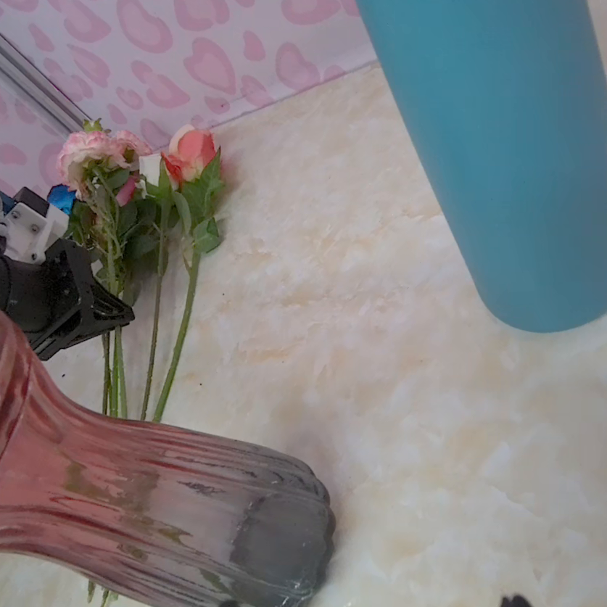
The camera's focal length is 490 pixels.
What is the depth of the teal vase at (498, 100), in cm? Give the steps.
Physical span ≈ 8.1 cm
Edge pixels: (409, 134), (601, 62)
Span in the image = √((601 - 409)² + (134 - 62)²) = 205 px
Distance = focal length · physical span / span in the image = 490 · 8.1 / 205 = 19.4 cm
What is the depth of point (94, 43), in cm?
66.9
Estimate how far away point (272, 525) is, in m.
0.277
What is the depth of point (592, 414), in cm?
27.2
